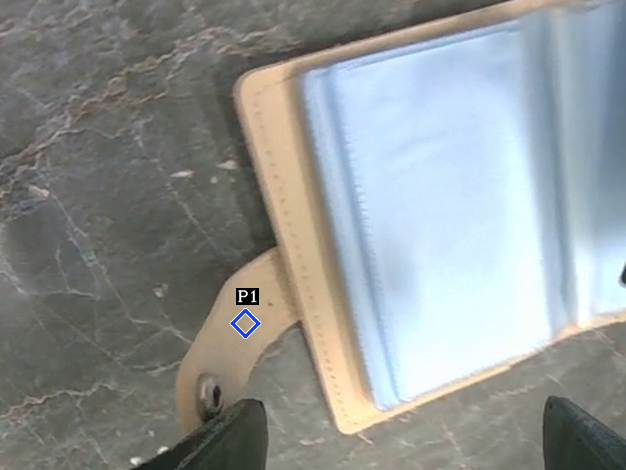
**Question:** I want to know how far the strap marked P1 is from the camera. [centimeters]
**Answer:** 17

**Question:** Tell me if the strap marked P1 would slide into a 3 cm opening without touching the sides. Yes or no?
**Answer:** Yes

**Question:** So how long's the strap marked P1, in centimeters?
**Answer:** 5

